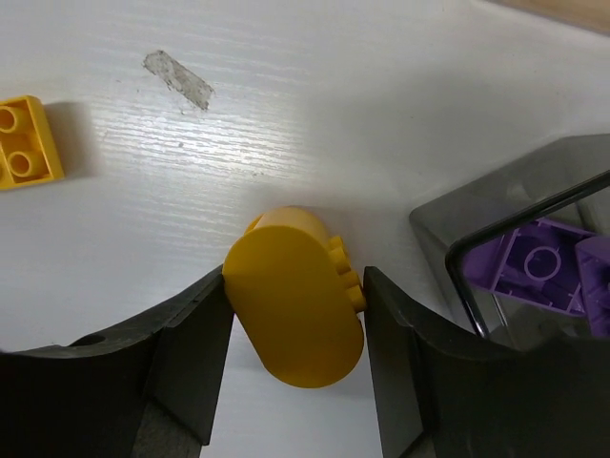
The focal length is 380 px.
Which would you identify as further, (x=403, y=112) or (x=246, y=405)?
(x=246, y=405)

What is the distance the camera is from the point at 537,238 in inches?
5.28

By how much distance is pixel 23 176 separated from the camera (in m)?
0.136

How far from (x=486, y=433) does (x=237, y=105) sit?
0.136m

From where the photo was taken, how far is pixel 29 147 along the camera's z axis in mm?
139

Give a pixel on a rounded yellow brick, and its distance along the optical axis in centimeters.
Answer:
(295, 305), 12.8 centimeters

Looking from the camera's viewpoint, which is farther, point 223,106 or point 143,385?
point 223,106

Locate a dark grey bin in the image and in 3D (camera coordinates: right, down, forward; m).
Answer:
(457, 205), at (0.057, -0.008, 0.146)

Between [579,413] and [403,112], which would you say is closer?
[579,413]

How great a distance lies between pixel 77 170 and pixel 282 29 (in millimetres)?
102

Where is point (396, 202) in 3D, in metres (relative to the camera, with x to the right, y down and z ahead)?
(0.035, -0.010, 0.155)

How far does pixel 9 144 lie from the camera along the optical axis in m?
0.138

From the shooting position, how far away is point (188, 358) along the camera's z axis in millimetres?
93

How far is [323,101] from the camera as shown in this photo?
0.147 metres

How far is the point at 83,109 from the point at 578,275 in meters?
0.201

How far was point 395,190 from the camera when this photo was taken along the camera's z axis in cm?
15.4

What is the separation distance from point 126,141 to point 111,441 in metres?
0.121

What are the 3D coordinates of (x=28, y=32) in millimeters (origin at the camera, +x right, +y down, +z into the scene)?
(-111, -75, 145)

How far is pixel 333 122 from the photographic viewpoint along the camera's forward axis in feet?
0.489
